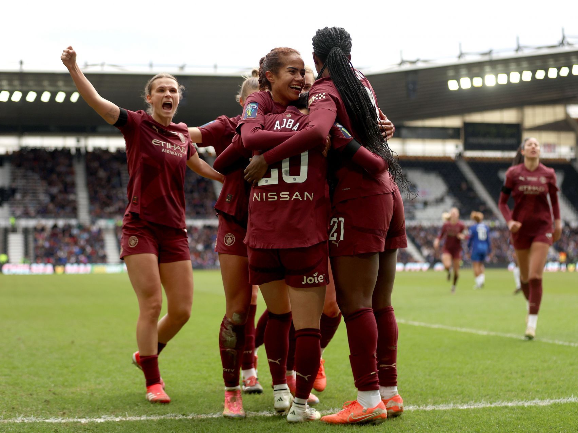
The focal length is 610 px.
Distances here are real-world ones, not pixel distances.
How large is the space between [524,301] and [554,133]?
35310 mm

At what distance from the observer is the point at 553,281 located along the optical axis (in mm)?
19633

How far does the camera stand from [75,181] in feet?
120

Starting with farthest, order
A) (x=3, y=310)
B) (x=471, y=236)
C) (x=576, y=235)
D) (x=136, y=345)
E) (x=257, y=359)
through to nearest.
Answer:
(x=576, y=235) → (x=471, y=236) → (x=3, y=310) → (x=136, y=345) → (x=257, y=359)

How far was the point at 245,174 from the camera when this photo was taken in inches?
132

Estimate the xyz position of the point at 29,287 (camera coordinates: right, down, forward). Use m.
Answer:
(-7.31, 2.01, 17.35)

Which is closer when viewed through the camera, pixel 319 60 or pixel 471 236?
pixel 319 60

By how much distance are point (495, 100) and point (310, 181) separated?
3540 cm

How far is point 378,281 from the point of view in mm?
3670

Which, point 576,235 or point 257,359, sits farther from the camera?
point 576,235

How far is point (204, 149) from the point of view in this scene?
39.2m

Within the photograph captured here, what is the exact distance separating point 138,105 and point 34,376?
2848 centimetres

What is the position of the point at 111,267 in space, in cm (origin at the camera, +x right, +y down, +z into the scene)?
(-896, 259, 3110)

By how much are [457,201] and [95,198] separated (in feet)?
74.4

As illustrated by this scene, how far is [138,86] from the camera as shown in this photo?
2822 centimetres

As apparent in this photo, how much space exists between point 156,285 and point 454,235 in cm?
1345

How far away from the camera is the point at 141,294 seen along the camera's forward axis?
4149 mm

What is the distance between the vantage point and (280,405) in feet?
11.5

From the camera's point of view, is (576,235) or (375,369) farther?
(576,235)

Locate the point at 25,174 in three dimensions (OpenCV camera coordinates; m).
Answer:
(-15.31, -2.44, 35.78)

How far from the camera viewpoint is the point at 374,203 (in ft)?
11.1

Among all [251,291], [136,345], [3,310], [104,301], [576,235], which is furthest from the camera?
[576,235]

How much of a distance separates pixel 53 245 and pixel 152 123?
1146 inches
